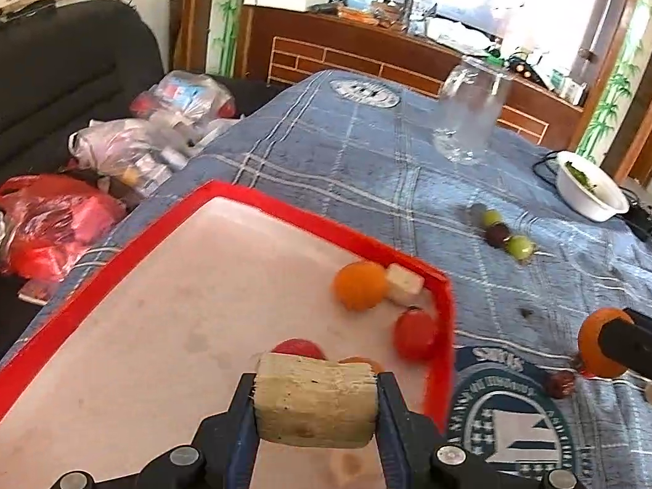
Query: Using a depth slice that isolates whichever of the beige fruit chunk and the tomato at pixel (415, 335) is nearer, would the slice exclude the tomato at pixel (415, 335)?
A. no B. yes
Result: B.
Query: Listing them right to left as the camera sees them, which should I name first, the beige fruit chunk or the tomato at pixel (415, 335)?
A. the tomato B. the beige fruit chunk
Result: A.
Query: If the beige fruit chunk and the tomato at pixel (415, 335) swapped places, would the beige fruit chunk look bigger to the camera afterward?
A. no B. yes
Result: A.
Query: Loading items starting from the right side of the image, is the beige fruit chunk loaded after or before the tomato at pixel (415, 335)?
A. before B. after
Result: B.
